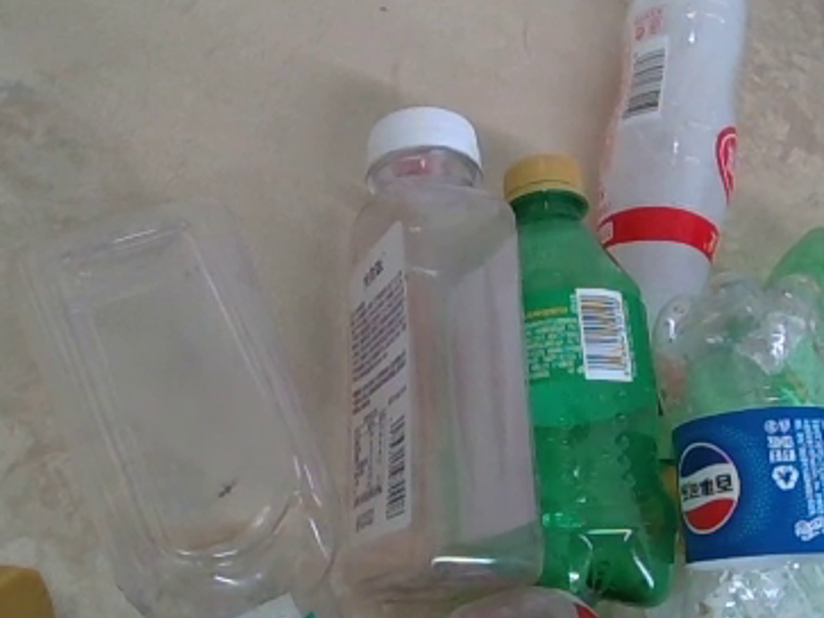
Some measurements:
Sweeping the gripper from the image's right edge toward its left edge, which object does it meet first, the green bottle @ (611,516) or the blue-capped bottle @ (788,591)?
the blue-capped bottle

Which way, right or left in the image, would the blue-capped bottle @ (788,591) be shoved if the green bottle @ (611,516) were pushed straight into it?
right

